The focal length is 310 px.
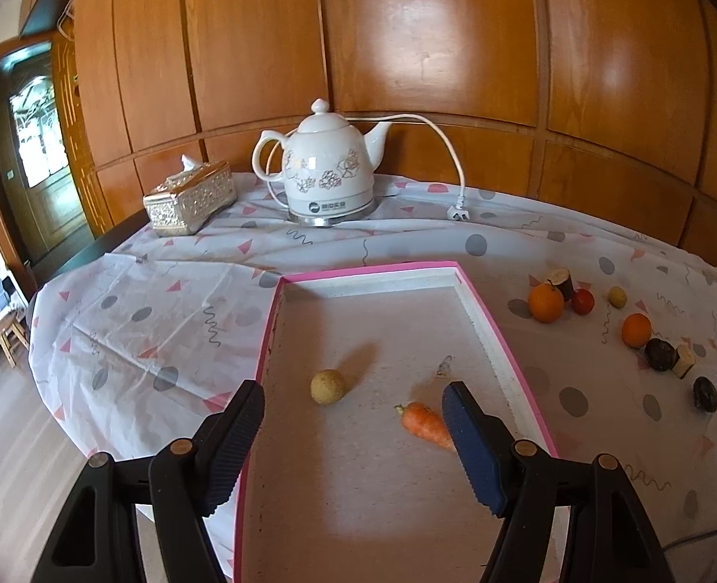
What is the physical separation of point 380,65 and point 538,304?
470 mm

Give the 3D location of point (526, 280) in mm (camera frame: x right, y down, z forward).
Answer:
(203, -15, 333)

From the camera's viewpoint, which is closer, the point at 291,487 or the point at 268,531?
the point at 268,531

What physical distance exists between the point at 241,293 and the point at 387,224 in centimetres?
21.9

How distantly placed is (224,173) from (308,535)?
0.62 m

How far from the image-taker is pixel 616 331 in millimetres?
260

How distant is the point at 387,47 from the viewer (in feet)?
1.36

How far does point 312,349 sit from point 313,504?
0.14 m

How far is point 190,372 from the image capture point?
0.817 ft

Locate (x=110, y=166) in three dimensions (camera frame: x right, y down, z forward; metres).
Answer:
(-0.949, -0.496, 0.828)

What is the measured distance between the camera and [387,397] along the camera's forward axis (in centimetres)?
22.1

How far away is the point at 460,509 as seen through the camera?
0.15 m

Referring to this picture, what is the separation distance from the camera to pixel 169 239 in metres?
0.50

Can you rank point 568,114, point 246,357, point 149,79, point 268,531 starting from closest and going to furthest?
point 268,531 → point 246,357 → point 568,114 → point 149,79

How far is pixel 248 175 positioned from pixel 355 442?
25.69 inches

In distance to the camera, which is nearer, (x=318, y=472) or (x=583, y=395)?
(x=318, y=472)

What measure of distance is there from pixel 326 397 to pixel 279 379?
52 mm

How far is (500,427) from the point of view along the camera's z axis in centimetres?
8.1

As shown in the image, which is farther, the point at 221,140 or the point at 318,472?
the point at 221,140

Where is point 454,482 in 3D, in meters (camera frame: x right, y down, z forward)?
(0.062, 0.121, 0.162)

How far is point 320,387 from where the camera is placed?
0.21 metres

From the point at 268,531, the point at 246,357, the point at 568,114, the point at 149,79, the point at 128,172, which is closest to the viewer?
the point at 268,531

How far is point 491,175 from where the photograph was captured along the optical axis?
0.49 meters
